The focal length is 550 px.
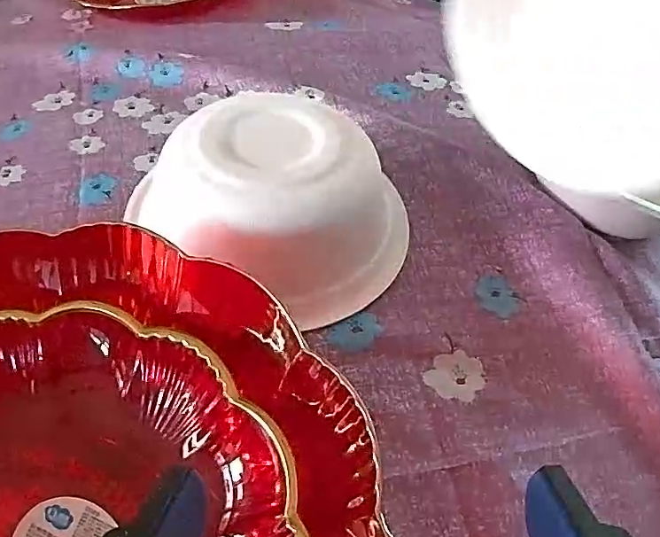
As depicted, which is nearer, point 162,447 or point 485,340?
point 162,447

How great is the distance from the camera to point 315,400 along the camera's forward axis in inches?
5.94

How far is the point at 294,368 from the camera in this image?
0.515 ft

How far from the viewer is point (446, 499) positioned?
0.571 feet

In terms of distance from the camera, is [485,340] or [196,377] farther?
[485,340]

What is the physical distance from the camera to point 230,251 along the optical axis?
20.1 centimetres

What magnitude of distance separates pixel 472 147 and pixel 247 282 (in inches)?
7.63

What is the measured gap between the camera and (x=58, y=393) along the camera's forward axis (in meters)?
0.174

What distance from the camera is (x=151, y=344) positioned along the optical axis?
0.566 ft

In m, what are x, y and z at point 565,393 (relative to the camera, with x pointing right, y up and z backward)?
(0.098, -0.051, -0.207)

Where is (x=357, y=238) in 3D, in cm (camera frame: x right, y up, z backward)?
(1.1, 1.2, -22.0)

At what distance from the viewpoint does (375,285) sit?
0.753 ft

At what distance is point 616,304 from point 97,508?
0.784 ft

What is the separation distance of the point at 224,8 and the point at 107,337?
0.321 m

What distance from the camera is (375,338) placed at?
0.216 meters

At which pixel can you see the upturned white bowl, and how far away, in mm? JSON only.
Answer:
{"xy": [272, 199], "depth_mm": 199}

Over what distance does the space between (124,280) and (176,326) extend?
0.082 feet

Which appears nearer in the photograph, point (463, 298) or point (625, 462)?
point (625, 462)
